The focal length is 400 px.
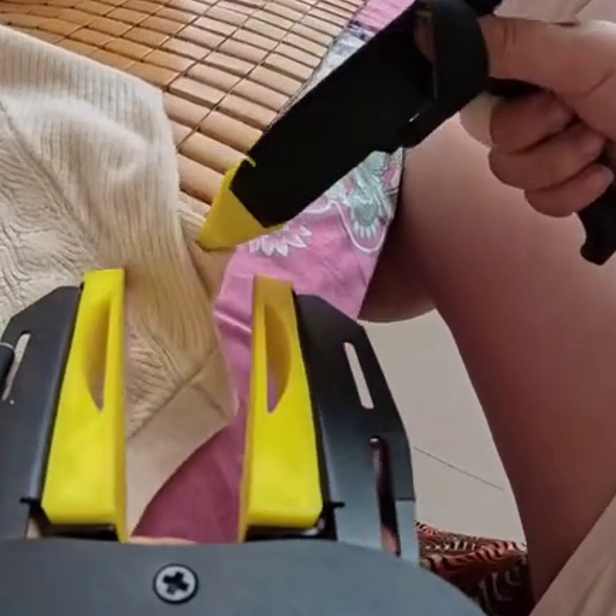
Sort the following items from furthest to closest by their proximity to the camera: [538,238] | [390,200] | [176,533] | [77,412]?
[390,200]
[538,238]
[176,533]
[77,412]

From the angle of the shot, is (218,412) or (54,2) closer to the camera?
(218,412)

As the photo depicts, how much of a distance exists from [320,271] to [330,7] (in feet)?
1.072

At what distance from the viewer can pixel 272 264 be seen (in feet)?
0.731

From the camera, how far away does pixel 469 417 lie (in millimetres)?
862

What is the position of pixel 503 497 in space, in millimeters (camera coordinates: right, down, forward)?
(455, 415, 812)

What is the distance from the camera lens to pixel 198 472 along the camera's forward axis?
174mm

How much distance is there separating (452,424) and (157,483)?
80.1 cm

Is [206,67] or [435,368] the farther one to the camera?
[435,368]

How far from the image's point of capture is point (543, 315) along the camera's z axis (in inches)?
8.86

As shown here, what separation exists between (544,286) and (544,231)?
0.104ft

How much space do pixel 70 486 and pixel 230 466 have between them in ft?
0.435

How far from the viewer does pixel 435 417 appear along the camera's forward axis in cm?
83.6

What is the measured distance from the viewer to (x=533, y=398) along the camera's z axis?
233mm

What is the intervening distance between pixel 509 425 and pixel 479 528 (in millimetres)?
690

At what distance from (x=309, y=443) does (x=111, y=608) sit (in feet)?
0.153

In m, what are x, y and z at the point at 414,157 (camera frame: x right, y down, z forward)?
(0.092, -0.119, 0.316)

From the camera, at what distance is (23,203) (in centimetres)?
16.0

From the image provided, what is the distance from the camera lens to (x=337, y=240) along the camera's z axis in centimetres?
25.2

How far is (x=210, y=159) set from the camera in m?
0.233

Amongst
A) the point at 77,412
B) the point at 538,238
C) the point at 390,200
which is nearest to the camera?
the point at 77,412

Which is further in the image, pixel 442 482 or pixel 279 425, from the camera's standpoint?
pixel 442 482

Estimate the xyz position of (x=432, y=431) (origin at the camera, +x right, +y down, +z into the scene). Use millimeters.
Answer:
(269, 254, 821)
